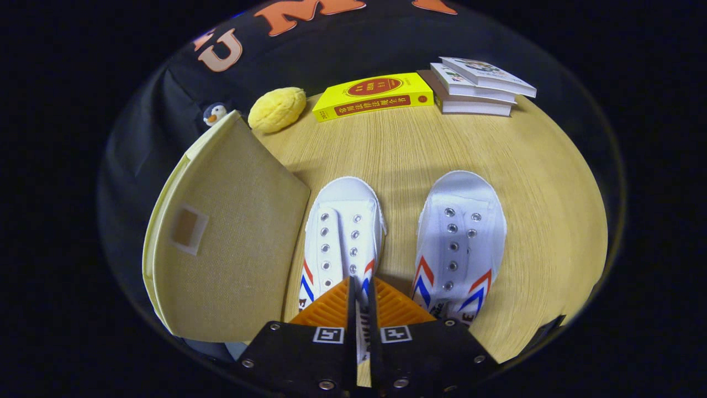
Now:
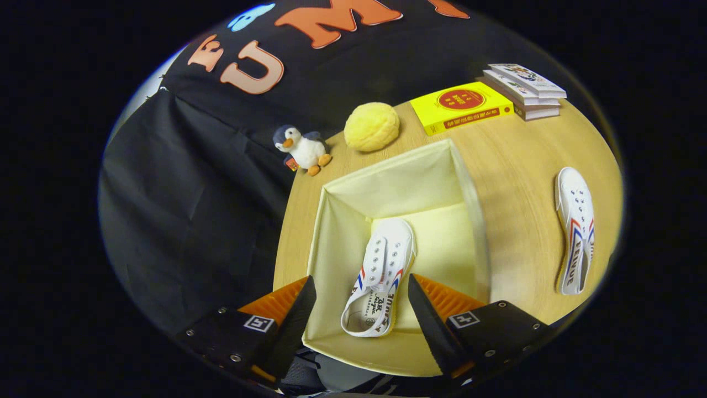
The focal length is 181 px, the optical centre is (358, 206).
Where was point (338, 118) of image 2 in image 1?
hidden
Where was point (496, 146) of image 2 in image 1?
[375, 138]
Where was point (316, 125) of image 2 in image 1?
hidden
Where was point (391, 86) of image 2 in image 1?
[332, 70]
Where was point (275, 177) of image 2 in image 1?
hidden
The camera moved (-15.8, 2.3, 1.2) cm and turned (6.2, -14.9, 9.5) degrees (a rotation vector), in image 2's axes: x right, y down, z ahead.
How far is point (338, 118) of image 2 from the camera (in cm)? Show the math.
Match in image 1: hidden, so can't triangulate
Depth by eye ≈ 65.7 cm
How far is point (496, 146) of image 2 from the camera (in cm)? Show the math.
Match in image 1: (375, 138)
Lens distortion: too large to triangulate
Depth by eye ≈ 21.7 cm
